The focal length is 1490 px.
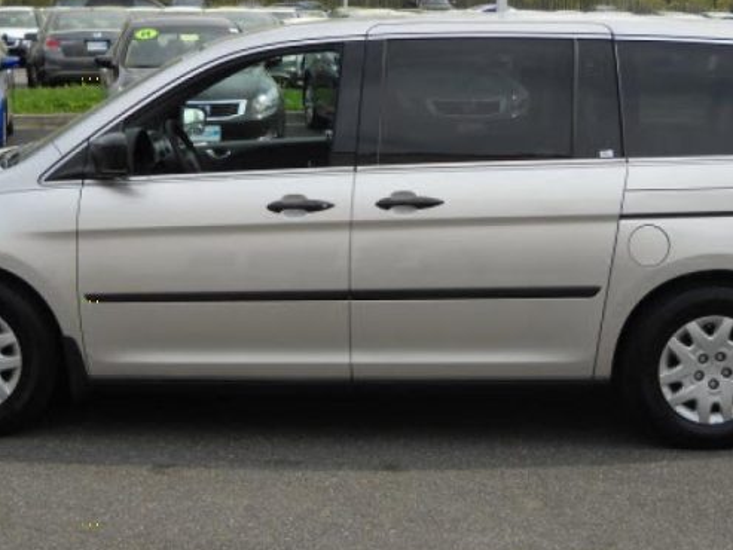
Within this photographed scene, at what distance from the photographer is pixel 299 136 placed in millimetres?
6424

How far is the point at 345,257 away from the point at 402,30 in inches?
40.3

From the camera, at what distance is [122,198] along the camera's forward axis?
6.11 metres

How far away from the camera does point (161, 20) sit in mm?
17261

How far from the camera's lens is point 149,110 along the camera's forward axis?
631cm

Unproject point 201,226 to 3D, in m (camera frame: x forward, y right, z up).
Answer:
(6.05, -0.67, 0.20)

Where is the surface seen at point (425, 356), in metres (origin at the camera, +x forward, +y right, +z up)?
(6.10, 0.24, -0.33)

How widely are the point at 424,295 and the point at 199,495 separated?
1.21 m

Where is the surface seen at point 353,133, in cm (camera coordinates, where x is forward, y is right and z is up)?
(615, -6, 59)

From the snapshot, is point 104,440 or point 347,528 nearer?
point 347,528

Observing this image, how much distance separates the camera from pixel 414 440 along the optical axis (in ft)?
20.8

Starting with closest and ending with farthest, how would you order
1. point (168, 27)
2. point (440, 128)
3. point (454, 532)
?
point (454, 532) → point (440, 128) → point (168, 27)

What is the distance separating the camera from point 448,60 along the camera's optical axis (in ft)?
20.4

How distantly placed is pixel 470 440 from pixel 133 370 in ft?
4.75

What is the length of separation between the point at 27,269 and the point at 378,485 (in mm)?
1689

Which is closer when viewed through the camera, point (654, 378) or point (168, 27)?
point (654, 378)

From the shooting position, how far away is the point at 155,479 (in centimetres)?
579

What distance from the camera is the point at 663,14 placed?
7.10 m

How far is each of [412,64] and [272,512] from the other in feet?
6.51

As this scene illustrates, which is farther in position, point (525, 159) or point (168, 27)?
point (168, 27)

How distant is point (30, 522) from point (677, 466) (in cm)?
253

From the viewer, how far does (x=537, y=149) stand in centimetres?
612

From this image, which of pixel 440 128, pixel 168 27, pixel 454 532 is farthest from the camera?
pixel 168 27
